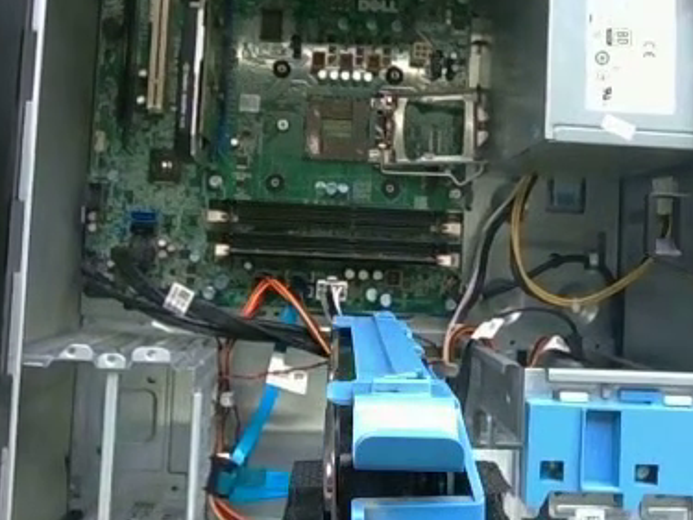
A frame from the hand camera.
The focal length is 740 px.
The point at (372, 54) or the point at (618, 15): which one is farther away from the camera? point at (372, 54)
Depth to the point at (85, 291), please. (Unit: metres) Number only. 0.462
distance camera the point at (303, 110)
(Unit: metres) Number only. 0.475
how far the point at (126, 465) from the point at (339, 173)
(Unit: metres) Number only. 0.235
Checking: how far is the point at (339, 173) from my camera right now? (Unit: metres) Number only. 0.476
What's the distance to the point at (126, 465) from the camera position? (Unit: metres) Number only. 0.485
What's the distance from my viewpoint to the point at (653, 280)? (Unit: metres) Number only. 0.426
